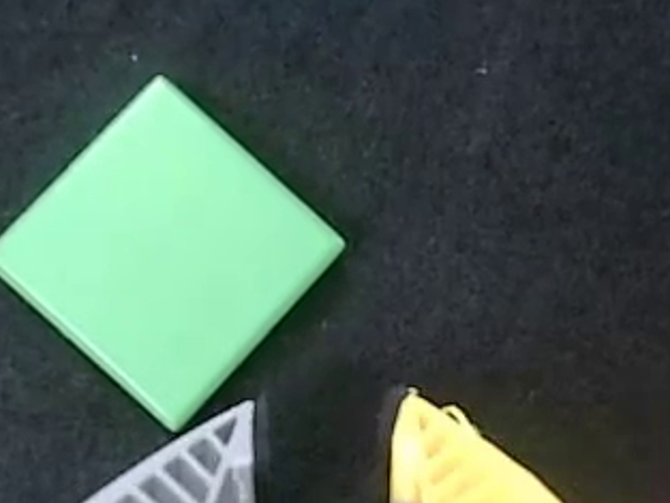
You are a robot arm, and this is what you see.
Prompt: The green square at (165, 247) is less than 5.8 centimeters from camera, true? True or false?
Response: false

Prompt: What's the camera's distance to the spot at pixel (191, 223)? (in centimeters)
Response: 13.1 centimeters

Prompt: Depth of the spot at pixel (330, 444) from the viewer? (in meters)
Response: 0.140 meters

